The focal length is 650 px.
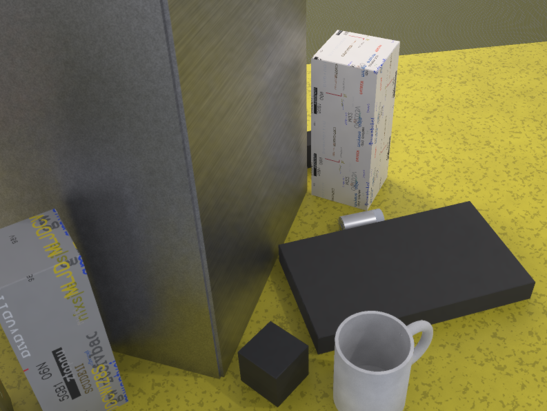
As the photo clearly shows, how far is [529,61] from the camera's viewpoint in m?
1.081

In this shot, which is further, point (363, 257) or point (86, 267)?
point (363, 257)

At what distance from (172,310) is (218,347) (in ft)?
0.192

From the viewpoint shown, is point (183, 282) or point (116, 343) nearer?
point (183, 282)

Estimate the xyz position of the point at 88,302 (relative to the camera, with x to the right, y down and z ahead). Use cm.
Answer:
(-14.8, 7.7, 52.3)

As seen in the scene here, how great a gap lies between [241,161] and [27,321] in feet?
0.712

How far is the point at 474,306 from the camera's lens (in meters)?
0.677

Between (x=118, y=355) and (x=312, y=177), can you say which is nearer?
(x=118, y=355)

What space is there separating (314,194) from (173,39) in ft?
1.503

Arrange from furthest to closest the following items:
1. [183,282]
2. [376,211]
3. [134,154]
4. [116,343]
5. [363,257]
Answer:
[376,211]
[363,257]
[116,343]
[183,282]
[134,154]

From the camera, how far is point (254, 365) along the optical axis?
594 millimetres

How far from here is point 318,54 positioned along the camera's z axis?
72.0 cm

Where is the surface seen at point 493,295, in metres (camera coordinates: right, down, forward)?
(0.228, 0.093, 0.674)

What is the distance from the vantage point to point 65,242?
0.504 meters

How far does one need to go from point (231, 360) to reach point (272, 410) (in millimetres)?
70

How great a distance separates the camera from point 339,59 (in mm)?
709

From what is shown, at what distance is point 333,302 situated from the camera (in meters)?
0.669

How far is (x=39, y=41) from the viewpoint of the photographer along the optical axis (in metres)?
0.435

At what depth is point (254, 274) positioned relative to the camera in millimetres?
679

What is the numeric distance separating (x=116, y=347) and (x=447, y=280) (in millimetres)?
349

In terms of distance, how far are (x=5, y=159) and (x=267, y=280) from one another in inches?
12.55

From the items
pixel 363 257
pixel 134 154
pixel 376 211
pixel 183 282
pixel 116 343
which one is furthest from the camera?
pixel 376 211

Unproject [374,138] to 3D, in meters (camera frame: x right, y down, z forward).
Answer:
(0.116, -0.077, 0.749)
